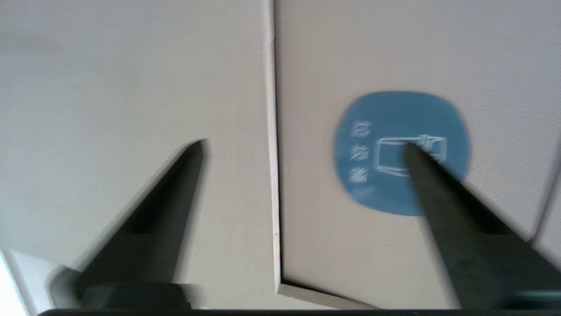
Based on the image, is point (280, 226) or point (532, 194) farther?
point (280, 226)

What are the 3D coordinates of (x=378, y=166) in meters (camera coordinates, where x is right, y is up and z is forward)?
(0.076, -0.004, 0.218)

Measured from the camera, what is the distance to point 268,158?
241mm

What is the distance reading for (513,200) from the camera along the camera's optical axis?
19.2 centimetres

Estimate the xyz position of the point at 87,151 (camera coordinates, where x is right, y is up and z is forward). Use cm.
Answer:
(-20.2, 1.0, 30.1)

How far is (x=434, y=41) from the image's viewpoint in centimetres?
17.6

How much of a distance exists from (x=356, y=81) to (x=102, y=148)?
257 mm

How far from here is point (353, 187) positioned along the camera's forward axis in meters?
0.232

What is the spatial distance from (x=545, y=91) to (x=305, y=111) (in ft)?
0.486

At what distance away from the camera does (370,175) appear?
22.4 centimetres

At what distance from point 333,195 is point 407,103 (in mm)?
93

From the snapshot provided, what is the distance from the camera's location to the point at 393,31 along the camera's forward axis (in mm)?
182

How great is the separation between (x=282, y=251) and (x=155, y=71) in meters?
0.202

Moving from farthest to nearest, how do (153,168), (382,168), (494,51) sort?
(153,168)
(382,168)
(494,51)

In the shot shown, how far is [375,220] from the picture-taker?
0.235 m

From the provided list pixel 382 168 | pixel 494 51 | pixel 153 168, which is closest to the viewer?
pixel 494 51

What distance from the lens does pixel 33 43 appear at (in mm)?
270

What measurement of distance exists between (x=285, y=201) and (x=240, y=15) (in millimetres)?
156

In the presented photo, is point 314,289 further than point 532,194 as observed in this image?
Yes

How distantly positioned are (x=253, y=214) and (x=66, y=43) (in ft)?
0.757

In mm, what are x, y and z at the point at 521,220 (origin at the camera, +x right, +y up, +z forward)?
(167, -41, 194)

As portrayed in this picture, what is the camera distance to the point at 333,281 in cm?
27.3

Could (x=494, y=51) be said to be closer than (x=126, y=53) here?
Yes
